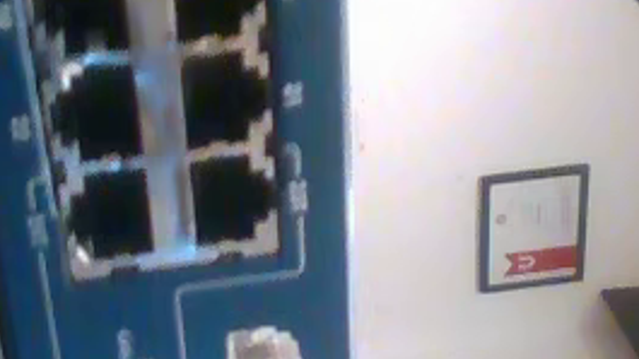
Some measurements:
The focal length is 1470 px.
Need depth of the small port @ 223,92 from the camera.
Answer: 17 cm
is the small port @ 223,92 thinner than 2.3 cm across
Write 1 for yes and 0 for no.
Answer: 1
